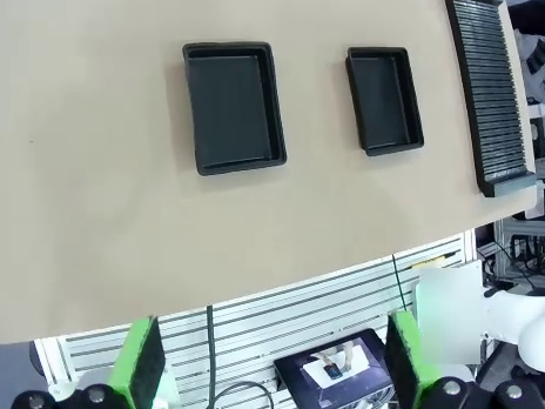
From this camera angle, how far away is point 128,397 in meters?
0.105

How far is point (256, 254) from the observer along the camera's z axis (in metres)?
0.653

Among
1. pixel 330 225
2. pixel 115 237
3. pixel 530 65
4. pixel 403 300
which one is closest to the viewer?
pixel 115 237

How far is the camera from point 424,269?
0.975m

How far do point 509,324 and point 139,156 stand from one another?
0.797 metres

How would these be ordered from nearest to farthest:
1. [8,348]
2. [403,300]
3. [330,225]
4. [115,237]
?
[115,237] → [330,225] → [403,300] → [8,348]

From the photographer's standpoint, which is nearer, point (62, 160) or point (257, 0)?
point (62, 160)

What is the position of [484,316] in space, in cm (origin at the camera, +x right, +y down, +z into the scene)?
(47.6, 25.5, 84.8)

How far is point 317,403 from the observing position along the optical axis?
74.4 centimetres

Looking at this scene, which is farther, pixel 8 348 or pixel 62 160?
pixel 8 348

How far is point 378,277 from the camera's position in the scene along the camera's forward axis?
3.007 feet

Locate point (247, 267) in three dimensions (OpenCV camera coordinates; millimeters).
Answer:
(-39, 97, 648)

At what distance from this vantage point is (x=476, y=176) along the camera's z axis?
2.788 feet

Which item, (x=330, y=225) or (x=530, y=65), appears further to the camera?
(x=530, y=65)

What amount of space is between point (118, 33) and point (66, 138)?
6.65 inches

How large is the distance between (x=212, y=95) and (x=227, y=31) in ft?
0.359

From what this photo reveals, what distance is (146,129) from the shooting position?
1.896 ft

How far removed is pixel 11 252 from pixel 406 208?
67.2 centimetres

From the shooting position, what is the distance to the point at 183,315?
742mm

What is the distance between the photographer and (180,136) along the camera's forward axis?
0.599 meters

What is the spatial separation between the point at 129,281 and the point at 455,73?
753mm

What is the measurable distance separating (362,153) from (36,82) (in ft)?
1.766

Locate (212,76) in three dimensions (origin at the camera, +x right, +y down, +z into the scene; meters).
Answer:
(-0.091, -0.191, 0.611)
